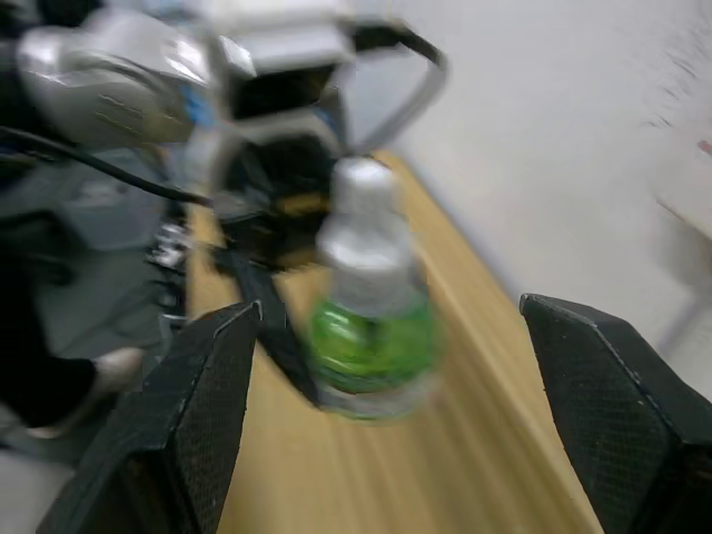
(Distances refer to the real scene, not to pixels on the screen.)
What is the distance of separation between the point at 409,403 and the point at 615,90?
0.227m

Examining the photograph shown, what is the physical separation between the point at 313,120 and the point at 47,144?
0.610 feet

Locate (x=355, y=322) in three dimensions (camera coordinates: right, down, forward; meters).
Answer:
(0.000, 0.017, 0.138)

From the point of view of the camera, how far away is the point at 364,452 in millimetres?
281

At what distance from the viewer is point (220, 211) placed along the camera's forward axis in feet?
0.572

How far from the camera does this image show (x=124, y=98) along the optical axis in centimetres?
23.5

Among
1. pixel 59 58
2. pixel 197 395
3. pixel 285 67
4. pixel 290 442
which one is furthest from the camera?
pixel 290 442

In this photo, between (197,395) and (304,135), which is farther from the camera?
(304,135)

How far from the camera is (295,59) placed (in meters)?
0.134

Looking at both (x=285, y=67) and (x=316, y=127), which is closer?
(x=285, y=67)

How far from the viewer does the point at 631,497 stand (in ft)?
0.214

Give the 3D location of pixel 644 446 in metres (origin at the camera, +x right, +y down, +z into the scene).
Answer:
(0.042, 0.026, 0.063)

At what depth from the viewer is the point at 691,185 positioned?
0.218 meters

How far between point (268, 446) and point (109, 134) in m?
0.217

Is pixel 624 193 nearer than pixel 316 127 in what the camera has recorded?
No

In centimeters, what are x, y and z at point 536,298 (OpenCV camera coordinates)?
(4.4, 0.7, 10.3)

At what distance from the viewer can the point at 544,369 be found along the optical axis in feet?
0.311

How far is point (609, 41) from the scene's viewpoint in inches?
9.78

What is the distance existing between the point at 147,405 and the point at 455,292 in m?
0.340

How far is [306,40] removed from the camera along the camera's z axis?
13.6 centimetres

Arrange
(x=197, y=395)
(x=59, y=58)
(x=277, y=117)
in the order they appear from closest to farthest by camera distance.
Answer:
1. (x=197, y=395)
2. (x=277, y=117)
3. (x=59, y=58)

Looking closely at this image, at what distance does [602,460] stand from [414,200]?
432 millimetres

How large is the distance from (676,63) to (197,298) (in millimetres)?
368
